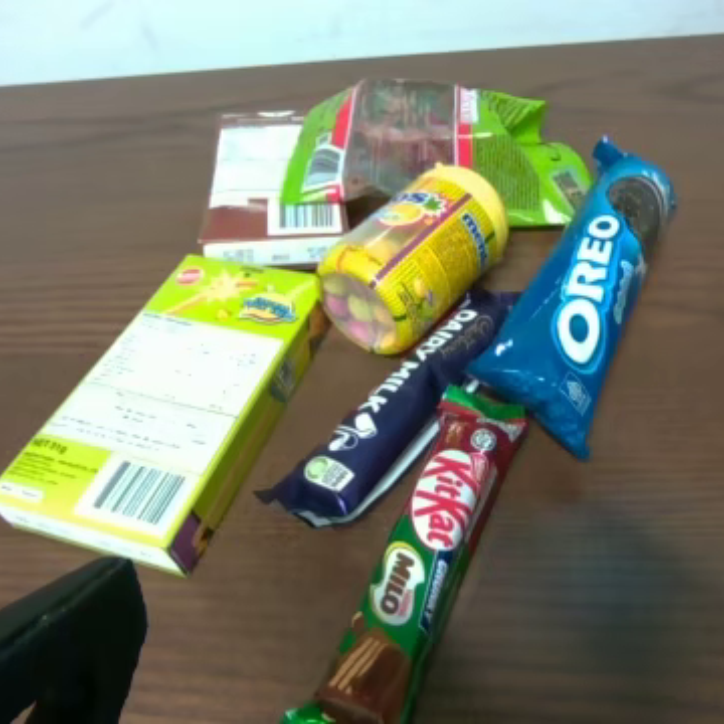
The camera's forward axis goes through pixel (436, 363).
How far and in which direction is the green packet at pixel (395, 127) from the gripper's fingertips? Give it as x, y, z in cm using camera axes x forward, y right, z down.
(30.0, -2.5, -17.6)
